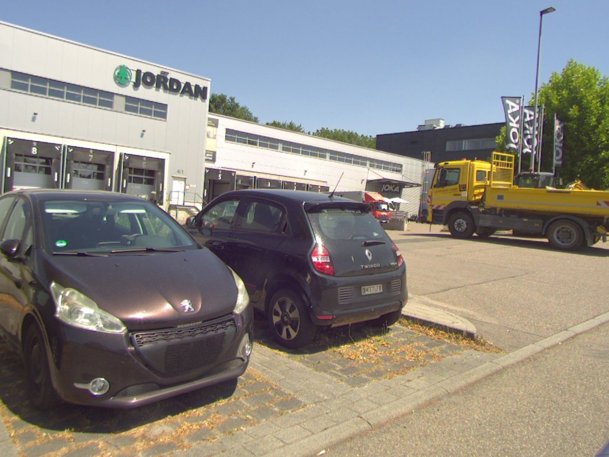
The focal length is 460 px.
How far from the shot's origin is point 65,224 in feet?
17.5

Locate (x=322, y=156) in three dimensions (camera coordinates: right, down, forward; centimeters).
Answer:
(190, -806, 5408)

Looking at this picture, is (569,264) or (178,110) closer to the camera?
(569,264)

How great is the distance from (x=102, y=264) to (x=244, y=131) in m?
44.2

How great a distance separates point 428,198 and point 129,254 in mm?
15880

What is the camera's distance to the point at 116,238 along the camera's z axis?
3.98 m

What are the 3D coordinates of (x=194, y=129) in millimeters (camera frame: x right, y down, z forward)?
(-8859, -7712, 36387)

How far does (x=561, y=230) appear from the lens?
50.8 feet

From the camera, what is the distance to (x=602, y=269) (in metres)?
11.4

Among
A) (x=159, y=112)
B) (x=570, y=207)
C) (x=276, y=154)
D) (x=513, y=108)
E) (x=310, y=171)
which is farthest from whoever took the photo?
(x=310, y=171)

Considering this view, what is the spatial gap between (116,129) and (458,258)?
2753 centimetres

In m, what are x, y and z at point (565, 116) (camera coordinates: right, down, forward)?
(17.48, -7.35, 33.23)

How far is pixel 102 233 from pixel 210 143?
3982 centimetres

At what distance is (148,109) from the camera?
37.6 meters

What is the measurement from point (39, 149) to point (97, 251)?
29446 mm

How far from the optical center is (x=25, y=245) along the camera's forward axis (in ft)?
11.8

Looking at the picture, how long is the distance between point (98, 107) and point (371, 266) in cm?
3118

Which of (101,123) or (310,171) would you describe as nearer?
(101,123)

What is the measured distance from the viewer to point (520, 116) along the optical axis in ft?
90.5

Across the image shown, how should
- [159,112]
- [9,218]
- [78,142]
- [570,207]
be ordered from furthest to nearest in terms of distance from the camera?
[159,112] → [78,142] → [570,207] → [9,218]

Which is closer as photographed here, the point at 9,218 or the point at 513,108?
the point at 9,218

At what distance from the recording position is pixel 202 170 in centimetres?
3725

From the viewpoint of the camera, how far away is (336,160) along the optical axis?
2195 inches
